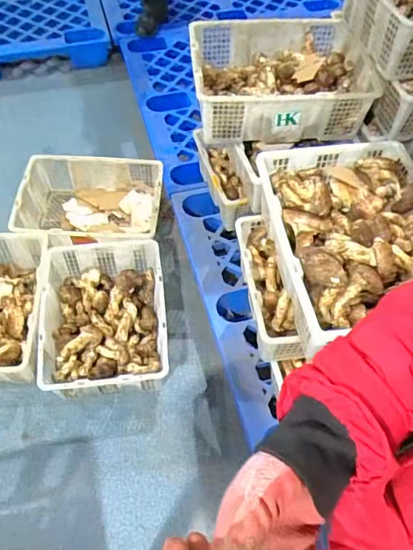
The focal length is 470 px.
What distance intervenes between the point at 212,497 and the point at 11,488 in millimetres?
529

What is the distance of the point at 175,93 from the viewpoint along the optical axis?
6.302ft

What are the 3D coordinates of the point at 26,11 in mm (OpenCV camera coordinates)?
(-858, -1251, 2275)

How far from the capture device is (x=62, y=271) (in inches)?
59.12

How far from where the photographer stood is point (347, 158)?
1066 mm

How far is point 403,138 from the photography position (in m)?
1.29

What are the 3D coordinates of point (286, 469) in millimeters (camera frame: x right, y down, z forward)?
(54, 133, 317)

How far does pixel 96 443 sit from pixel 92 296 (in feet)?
1.43

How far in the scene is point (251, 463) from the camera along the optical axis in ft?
1.12

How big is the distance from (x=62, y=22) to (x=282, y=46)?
1326mm

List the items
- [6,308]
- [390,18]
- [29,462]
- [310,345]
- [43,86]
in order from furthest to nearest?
1. [43,86]
2. [6,308]
3. [29,462]
4. [390,18]
5. [310,345]

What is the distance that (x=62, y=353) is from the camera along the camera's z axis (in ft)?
4.29

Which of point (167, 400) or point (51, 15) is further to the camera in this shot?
point (51, 15)

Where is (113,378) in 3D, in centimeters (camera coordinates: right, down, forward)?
(-24.8, 27.6, 123.8)

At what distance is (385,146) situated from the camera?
41.87 inches

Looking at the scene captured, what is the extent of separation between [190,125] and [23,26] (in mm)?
1041

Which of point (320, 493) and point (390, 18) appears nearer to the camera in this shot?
point (320, 493)

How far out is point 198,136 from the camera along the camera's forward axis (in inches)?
59.24

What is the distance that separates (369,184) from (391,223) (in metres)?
0.10

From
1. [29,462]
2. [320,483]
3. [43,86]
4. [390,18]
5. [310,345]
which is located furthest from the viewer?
[43,86]

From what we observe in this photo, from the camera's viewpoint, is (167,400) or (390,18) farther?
(167,400)

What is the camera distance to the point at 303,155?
3.469ft

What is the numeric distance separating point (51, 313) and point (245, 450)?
676mm
